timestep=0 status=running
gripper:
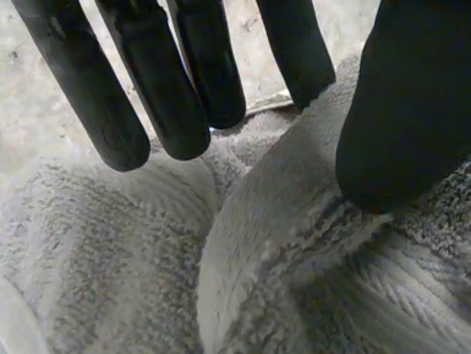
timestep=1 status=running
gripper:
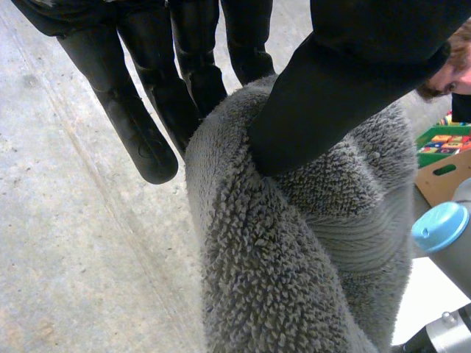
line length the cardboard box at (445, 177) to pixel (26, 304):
152.1 centimeters
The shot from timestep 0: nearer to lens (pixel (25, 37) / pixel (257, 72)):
pixel (25, 37)
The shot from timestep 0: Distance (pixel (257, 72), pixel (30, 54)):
31.0 centimeters
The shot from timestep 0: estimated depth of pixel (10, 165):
51.7 centimeters
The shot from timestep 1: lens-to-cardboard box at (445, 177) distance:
123.1 centimeters
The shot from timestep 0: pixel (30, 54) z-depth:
52.4 centimeters
